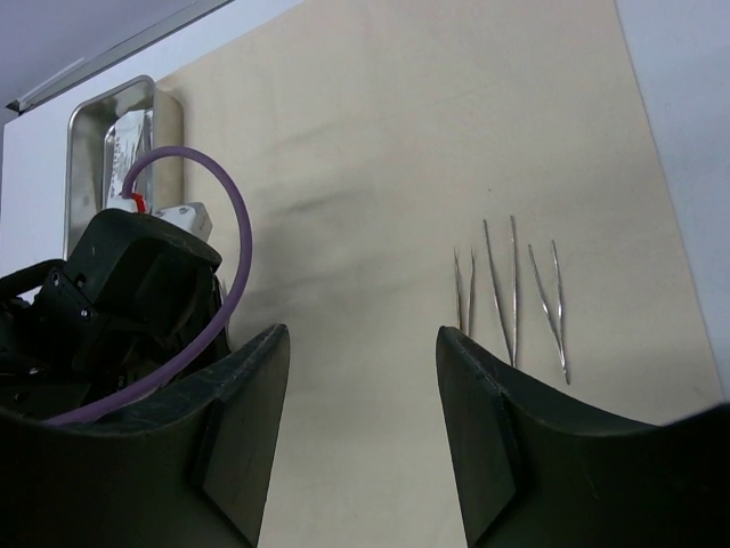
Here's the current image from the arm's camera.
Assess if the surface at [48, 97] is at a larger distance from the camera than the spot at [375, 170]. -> Yes
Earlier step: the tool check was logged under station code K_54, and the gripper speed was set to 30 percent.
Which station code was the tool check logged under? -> The tool check was logged under station code K_54.
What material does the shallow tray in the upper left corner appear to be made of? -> Shiny metal
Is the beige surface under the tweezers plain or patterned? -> Plain, with no pattern
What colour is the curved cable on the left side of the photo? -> Purple
